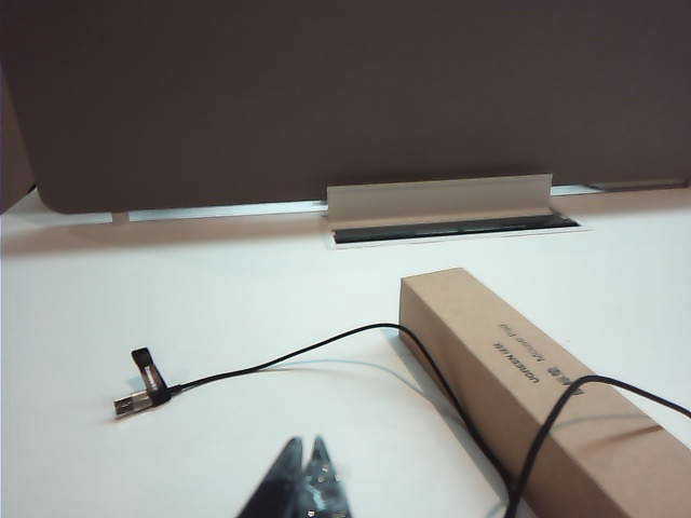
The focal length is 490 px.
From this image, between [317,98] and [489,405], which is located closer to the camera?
[489,405]

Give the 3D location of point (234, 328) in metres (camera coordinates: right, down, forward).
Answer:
(-0.122, 0.070, 0.499)

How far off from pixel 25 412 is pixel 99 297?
0.188m

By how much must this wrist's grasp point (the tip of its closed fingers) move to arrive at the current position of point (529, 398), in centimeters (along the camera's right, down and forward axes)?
(11.9, 4.9, 21.5)

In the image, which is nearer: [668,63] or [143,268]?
[143,268]

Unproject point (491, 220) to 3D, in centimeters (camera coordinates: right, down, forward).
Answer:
(21.6, -6.3, 77.3)

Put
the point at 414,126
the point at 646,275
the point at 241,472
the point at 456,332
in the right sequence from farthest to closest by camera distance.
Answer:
the point at 414,126 > the point at 646,275 > the point at 456,332 > the point at 241,472

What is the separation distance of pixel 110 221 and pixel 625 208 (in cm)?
83.4

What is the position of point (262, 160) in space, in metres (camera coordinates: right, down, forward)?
(-0.140, -0.153, 0.747)

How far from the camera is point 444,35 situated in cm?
69.9

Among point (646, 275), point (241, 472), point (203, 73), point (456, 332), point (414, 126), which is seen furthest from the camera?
point (414, 126)

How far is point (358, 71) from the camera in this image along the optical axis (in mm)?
705

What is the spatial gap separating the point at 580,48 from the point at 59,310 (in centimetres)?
78.5

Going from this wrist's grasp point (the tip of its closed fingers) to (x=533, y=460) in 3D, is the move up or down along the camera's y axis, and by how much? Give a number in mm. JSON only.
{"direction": "down", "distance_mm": 84}

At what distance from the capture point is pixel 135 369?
44.0 cm

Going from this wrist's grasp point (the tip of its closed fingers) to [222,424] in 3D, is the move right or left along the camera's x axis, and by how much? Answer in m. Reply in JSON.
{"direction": "left", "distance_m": 0.092}

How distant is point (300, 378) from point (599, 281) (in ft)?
1.254

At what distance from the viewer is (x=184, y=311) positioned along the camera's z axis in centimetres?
53.1

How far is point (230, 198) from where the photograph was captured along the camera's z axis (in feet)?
2.525

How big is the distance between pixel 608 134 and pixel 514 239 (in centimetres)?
29.0

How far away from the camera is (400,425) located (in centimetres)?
37.5

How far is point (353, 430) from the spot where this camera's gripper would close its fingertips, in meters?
0.291

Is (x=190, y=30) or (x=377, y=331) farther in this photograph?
(x=190, y=30)

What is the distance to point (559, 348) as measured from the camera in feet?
1.166

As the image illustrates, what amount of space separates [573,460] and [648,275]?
414 millimetres

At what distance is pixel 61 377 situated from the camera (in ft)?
1.415

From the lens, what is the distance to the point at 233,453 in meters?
0.353
